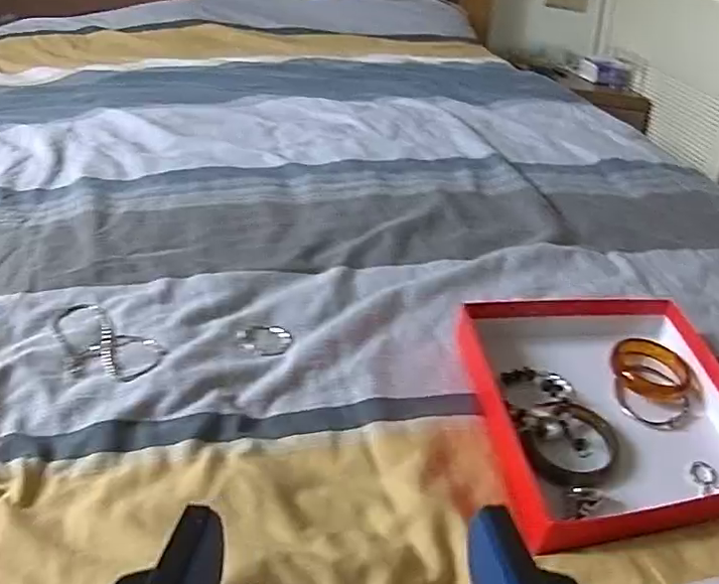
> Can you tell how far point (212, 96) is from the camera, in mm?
Close to 1065 millimeters.
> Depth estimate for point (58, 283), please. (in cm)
Close to 52.4 centimeters.
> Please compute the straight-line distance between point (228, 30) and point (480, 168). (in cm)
Approximately 93.1 centimeters.
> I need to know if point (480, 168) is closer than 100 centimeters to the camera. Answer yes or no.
yes
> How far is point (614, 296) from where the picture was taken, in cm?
Maybe 55.2 centimeters.
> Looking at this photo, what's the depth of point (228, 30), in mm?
Close to 1430 millimeters.
